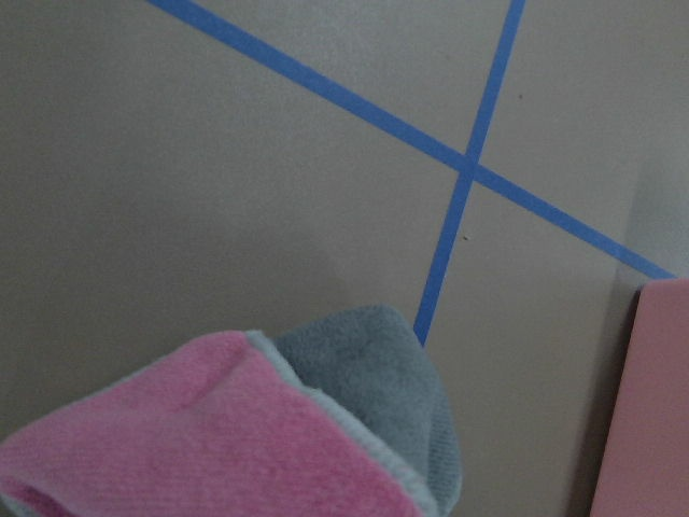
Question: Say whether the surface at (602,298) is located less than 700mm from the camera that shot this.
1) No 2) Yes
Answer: 2) Yes

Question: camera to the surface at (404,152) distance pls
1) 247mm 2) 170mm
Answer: 1) 247mm

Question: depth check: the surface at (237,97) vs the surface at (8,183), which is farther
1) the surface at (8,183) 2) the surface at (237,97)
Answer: 2) the surface at (237,97)

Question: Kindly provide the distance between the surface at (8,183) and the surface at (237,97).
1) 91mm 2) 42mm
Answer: 1) 91mm

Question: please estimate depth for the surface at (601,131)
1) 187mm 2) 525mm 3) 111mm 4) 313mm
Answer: 4) 313mm

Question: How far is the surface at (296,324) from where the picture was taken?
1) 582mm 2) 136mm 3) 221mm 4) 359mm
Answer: 3) 221mm

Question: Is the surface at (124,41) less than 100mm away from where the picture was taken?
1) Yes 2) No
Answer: 2) No

